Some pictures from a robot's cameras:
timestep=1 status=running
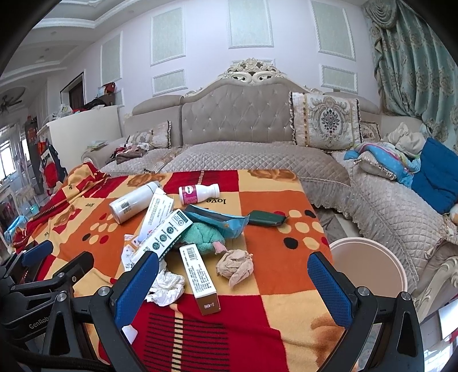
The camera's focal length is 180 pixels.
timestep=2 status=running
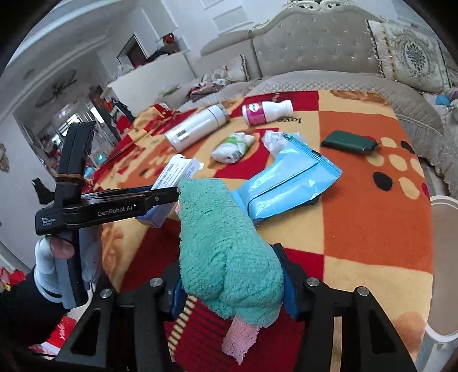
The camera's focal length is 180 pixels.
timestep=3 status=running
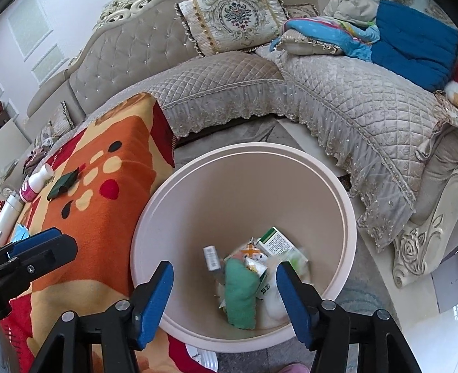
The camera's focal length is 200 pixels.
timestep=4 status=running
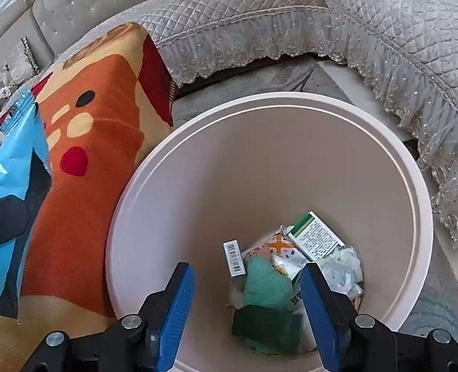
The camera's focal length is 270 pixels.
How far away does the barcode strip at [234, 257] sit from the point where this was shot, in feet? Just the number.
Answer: 1.0
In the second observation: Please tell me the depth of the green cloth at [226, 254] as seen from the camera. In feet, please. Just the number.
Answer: 0.3
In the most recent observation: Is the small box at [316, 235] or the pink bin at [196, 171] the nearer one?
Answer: pink bin
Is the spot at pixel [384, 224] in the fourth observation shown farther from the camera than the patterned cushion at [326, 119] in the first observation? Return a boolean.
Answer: false
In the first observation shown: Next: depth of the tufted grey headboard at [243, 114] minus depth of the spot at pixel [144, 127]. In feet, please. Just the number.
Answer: -1.0
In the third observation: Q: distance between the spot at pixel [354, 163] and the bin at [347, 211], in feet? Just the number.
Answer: 1.5
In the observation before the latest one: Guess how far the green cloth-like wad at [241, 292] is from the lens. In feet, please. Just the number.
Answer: 1.0
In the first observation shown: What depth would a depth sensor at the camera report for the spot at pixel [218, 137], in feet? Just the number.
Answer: 5.3
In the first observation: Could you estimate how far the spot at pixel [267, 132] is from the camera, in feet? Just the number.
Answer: 4.9
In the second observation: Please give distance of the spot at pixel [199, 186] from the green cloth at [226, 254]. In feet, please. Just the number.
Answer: 0.2
